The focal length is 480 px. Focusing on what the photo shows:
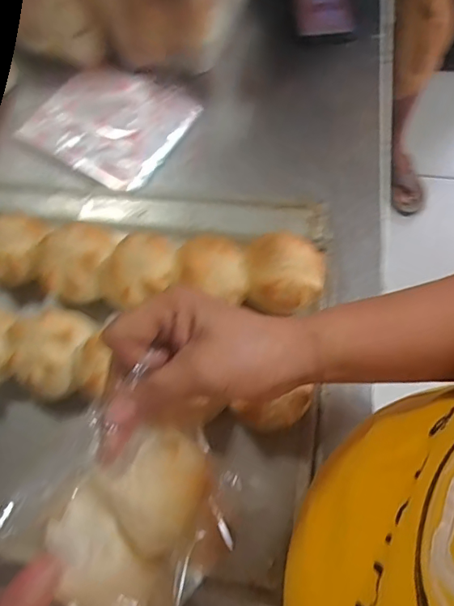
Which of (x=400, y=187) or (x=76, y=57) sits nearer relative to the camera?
(x=76, y=57)

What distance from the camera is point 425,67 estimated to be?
3.424 feet

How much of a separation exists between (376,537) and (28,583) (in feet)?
0.534

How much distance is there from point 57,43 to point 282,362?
578mm

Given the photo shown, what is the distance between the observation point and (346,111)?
696mm

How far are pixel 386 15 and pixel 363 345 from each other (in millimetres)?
611

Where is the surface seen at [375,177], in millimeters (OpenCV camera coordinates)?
(187, -157, 600)

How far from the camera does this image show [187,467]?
0.939ft

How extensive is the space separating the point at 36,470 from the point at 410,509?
0.337 meters

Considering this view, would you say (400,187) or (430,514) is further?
(400,187)

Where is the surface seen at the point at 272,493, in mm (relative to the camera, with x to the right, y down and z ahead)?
(39, 164, 413)

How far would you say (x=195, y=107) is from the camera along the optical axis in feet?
2.009

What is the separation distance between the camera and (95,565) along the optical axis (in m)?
0.258

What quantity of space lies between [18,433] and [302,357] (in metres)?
0.313

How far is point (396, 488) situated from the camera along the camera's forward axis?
242 mm

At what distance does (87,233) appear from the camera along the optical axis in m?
0.504

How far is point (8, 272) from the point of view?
1.606 feet

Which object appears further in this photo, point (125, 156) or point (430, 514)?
point (125, 156)

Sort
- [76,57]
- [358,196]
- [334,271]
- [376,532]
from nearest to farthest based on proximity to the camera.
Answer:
[376,532], [334,271], [358,196], [76,57]

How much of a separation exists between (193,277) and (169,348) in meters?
0.186

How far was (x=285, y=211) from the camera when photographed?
0.524m

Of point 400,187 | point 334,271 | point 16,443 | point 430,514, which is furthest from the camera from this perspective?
point 400,187

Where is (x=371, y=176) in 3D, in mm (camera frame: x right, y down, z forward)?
(182, -159, 601)
